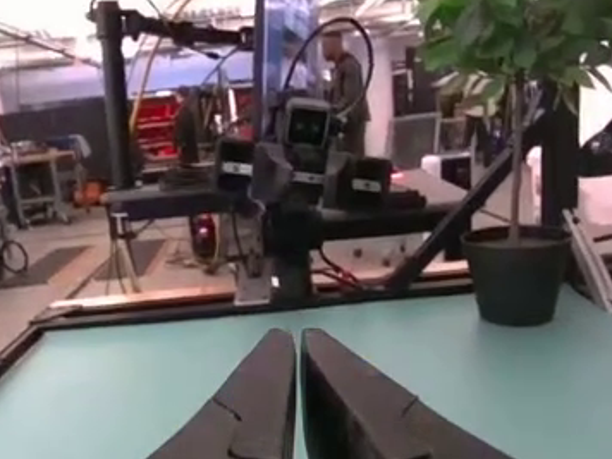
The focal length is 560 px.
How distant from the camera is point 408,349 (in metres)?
0.615

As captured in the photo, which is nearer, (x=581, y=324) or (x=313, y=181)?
(x=313, y=181)

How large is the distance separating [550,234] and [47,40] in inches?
207.05

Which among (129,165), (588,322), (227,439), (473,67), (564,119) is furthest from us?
(129,165)

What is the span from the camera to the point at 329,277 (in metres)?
0.827

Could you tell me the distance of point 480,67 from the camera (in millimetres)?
603

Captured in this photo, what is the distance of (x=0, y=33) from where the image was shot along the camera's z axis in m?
4.746

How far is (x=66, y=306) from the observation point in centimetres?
81.4

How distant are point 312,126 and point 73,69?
525.4 centimetres

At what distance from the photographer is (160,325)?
741mm

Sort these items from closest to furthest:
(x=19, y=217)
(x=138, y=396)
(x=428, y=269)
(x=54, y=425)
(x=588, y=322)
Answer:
(x=54, y=425) → (x=138, y=396) → (x=588, y=322) → (x=428, y=269) → (x=19, y=217)

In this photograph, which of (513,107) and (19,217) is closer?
(513,107)

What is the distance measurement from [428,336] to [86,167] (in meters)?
5.372

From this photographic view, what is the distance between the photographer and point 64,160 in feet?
17.686

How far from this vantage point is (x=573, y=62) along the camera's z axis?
2.005 ft

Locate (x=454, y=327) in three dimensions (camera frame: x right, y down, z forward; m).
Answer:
(0.171, 0.115, 0.667)

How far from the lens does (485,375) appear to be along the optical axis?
547 millimetres

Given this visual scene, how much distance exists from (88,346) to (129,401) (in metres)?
0.186

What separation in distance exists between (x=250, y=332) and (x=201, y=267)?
152.21 inches

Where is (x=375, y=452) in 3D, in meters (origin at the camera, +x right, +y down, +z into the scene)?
(0.008, 0.025, 0.061)

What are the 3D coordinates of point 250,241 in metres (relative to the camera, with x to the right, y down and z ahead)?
(-0.089, 0.019, 0.862)

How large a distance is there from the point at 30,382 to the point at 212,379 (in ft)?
0.703
